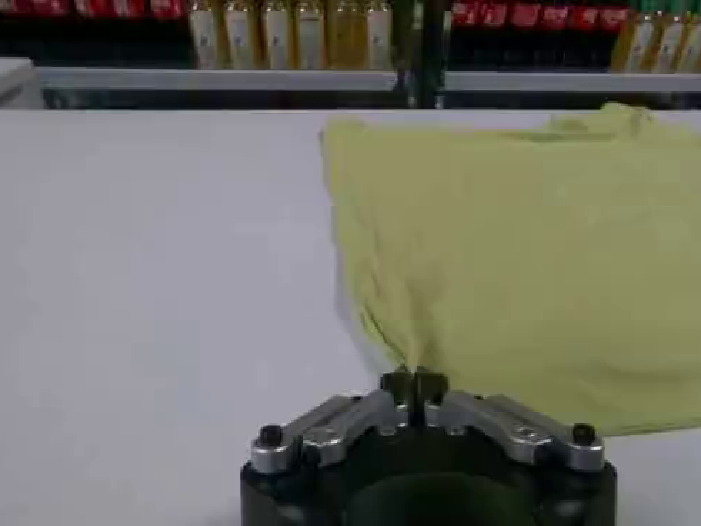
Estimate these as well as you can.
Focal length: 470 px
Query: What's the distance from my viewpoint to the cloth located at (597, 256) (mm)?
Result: 322 millimeters
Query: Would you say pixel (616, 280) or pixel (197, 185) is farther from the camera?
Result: pixel (197, 185)
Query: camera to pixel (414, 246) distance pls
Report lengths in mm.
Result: 334 millimeters
